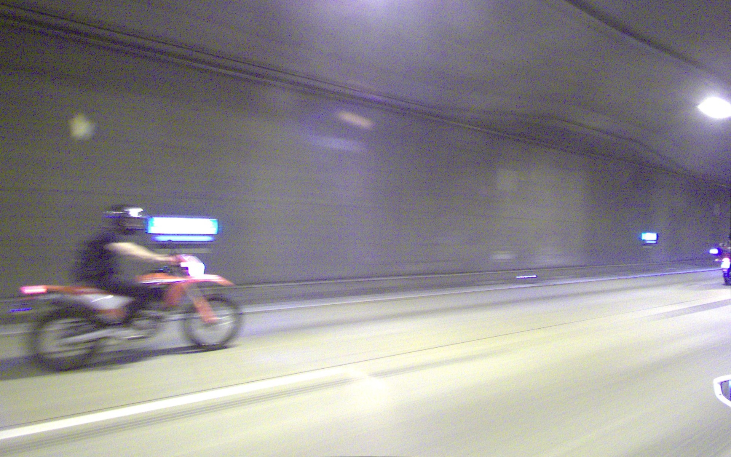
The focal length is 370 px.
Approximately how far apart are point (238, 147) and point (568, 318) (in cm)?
752

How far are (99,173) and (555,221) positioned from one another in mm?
14748

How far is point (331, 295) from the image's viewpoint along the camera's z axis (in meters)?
8.56

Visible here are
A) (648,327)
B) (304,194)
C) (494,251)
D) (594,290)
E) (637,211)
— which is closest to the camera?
(648,327)

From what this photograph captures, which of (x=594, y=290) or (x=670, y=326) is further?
(x=594, y=290)

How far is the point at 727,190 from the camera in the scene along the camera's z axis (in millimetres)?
25166

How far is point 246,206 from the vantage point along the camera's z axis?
8.62 meters

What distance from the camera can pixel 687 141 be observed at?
1714 centimetres

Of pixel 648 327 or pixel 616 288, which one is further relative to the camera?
pixel 616 288

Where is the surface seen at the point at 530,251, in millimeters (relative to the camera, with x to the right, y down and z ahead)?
(6125, 742, 14184)

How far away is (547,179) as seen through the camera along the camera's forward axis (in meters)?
14.5

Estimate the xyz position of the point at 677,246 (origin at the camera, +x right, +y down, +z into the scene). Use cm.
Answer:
(1748, 85, 2117)

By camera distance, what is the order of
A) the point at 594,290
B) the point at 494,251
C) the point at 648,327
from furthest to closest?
1. the point at 494,251
2. the point at 594,290
3. the point at 648,327

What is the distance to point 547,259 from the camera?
1470cm

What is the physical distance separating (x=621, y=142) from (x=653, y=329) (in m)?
14.4

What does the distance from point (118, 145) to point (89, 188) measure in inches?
37.4

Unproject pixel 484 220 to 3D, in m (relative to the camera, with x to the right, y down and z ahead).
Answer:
(3.94, -0.34, 12.70)

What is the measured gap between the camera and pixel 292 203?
9.13 meters

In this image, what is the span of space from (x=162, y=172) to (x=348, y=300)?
182 inches

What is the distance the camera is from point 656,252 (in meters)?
19.8

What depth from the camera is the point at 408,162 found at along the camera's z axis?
35.9ft

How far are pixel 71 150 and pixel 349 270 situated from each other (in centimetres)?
642
